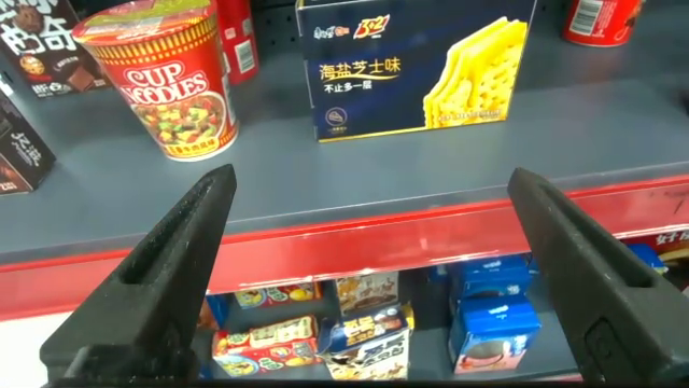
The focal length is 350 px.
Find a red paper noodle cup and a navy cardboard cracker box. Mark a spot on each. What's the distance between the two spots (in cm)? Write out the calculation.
Red paper noodle cup: pixel (172, 80), depth ≈ 23.8 cm
Navy cardboard cracker box: pixel (418, 66), depth ≈ 25.9 cm
Difference in the image plane ≈ 17.3 cm
Depth difference = 25.9 - 23.8 = 2.1 cm
Total distance = sqrt(difference in the image plane^2 + depth difference^2) = sqrt(17.3^2 + 2.1^2) = 17.4 cm
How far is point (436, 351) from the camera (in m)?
0.608
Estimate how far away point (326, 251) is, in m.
0.248
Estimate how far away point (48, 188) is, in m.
0.276
